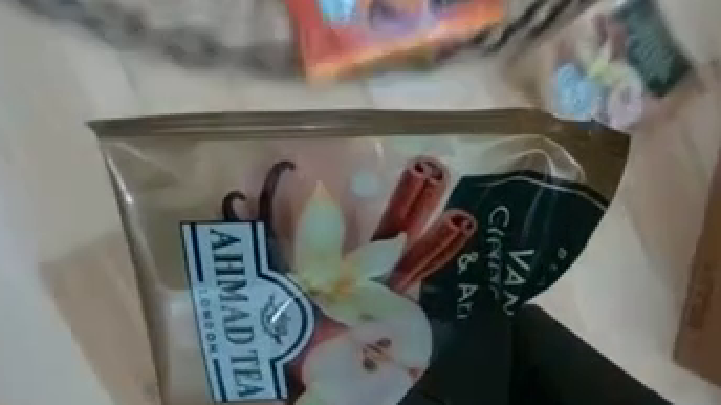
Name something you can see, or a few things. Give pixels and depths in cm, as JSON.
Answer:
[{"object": "tan tea sachet", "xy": [346, 282], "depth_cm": 10.8}]

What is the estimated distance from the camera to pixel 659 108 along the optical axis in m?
0.276

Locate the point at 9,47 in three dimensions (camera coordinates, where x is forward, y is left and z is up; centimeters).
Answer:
(24.2, 11.6, 5.2)

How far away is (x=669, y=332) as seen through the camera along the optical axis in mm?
293

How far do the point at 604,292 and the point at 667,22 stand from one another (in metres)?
0.119

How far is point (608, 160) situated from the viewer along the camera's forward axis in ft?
0.332

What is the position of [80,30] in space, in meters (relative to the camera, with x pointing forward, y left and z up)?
(0.242, 0.093, 0.058)

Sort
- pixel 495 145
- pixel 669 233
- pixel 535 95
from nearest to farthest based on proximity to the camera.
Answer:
pixel 495 145 < pixel 535 95 < pixel 669 233

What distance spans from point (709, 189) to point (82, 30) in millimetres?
257

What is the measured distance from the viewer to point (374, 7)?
244 mm

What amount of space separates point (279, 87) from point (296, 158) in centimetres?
15.7

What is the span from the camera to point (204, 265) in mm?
108

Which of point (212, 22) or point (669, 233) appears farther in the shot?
point (669, 233)

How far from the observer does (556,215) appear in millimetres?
103

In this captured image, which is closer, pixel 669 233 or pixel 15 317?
pixel 15 317

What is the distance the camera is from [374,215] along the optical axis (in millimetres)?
105

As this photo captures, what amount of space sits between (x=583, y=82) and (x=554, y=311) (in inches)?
3.78

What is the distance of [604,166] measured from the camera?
3.98 inches
